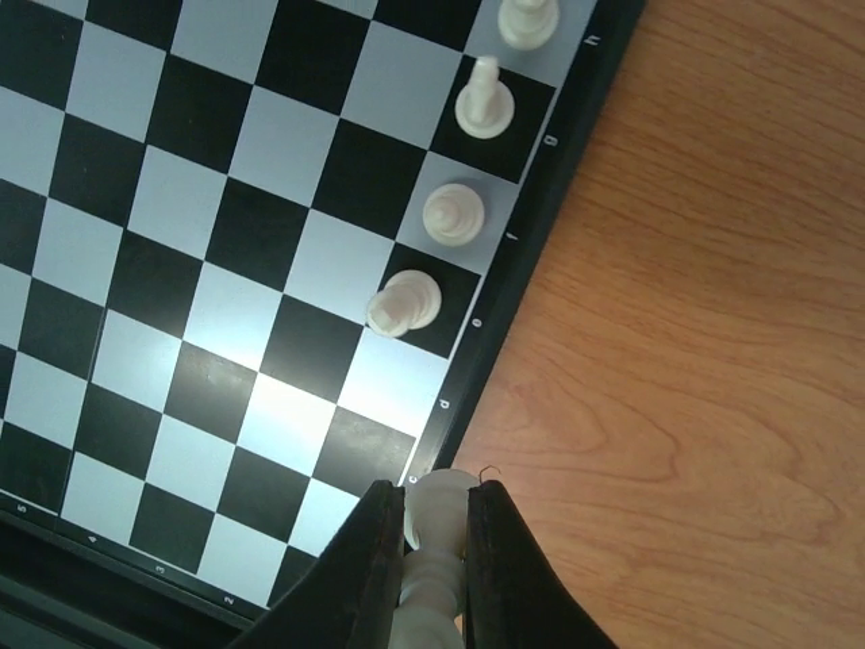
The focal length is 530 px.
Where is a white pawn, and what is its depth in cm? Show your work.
Position in the image: (454, 206)
Edges: (453, 184), (453, 246)
Apparent size = 246 - 184 = 62 px
True size ≈ 2.0 cm
Distance = focal length · true size / apparent size = 530 · 2.0 / 62 = 17.1 cm
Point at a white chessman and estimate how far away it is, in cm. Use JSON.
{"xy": [407, 304], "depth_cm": 15.1}
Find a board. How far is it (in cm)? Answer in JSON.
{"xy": [220, 168], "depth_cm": 18.3}
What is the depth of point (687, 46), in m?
0.173
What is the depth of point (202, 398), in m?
0.201
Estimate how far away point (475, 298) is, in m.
0.181
